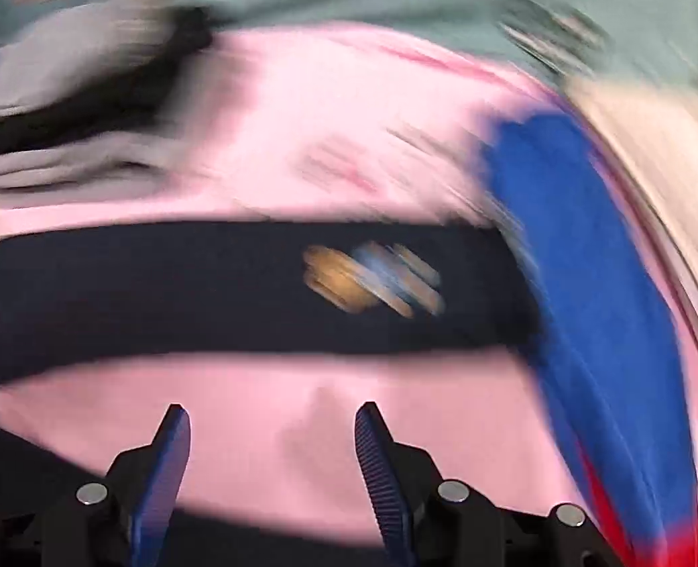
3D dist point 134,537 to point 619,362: 14.3 inches.
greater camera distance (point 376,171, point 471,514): Point 376,171.
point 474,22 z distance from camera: 19.1 inches.
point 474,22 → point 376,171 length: 13.1 inches.
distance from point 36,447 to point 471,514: 10.7 inches.
